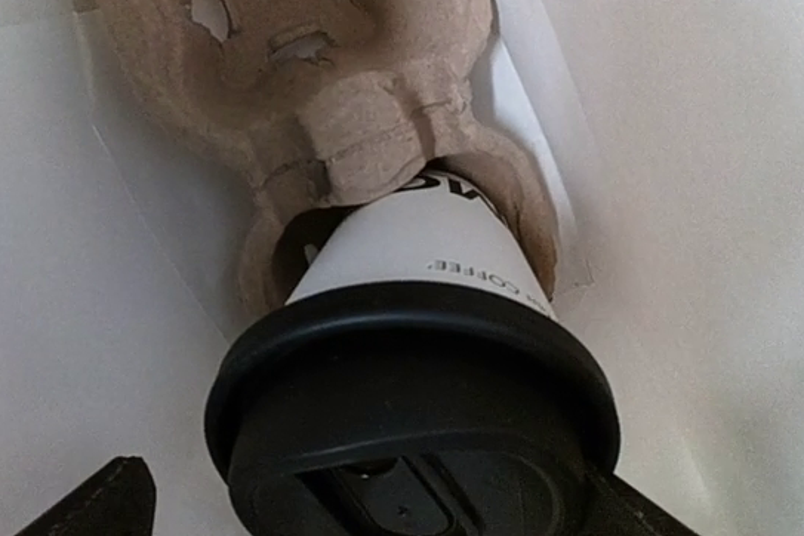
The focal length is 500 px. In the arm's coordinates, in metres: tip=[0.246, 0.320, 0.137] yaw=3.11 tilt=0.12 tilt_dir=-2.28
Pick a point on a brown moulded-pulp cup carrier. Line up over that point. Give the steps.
Brown moulded-pulp cup carrier: at (292, 27)
Spot straight below the gripper: (357, 505)
Offset right in the picture ≈ -0.012 m
Offset up in the picture ≈ 0.098 m
Picture right, in the arm's axes = (cos(yaw), sin(yaw)) = (cos(3.11), sin(3.11)) = (-1.000, 0.032)
Picture up, in the arm's axes = (-sin(yaw), cos(yaw)) = (-0.032, -1.000)
Move = offset right × picture right + offset up × picture up = -0.012 × (-1.000, 0.032) + 0.098 × (-0.032, -1.000) = (0.009, -0.098) m
New position = tip + move = (0.246, 0.320) + (0.009, -0.098) = (0.255, 0.222) m
Length of the move = √(0.009² + (-0.098)²) = 0.098 m
Lined up before moving (within 0.02 m)? 0.098 ≥ 0.02, so no
